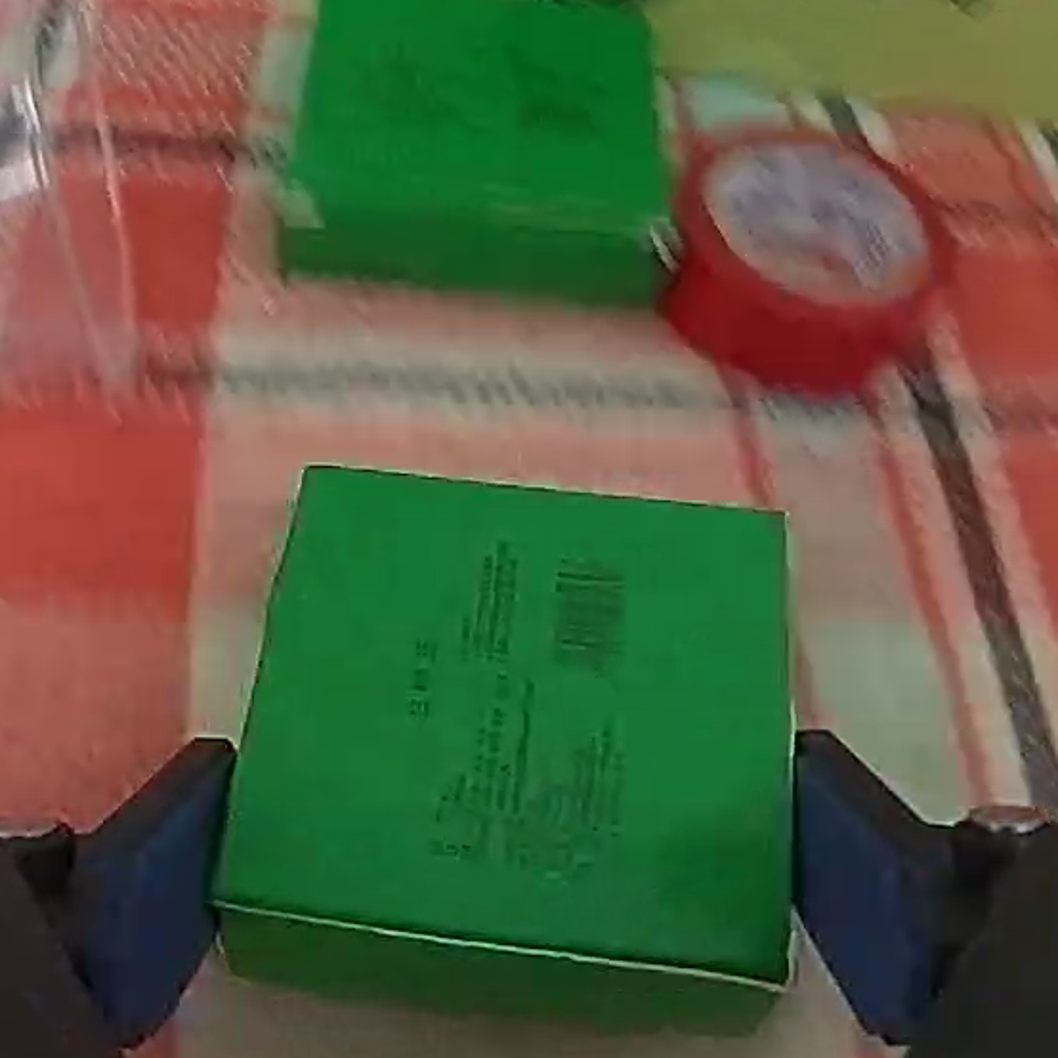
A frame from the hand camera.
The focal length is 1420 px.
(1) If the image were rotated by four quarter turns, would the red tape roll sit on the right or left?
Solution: Right
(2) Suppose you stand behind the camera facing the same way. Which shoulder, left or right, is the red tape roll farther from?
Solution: Left
